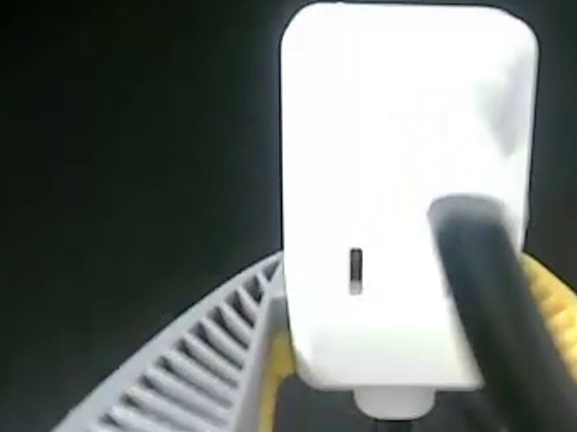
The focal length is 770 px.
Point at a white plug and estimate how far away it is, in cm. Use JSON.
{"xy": [409, 101], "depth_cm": 10.2}
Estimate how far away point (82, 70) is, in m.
0.25
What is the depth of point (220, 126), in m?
0.23
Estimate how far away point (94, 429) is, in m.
0.09
